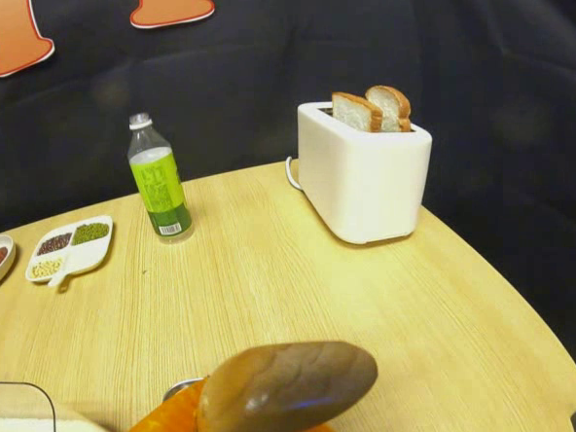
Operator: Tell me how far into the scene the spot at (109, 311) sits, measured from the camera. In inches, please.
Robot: About 12.1 in
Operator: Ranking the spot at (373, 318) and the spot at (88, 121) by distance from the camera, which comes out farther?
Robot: The spot at (88, 121)
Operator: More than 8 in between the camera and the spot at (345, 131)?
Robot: Yes
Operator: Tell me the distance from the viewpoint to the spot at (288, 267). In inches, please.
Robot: About 14.6 in
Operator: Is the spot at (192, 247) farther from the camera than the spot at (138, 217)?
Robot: No
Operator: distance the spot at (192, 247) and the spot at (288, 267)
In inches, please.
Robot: About 5.6 in
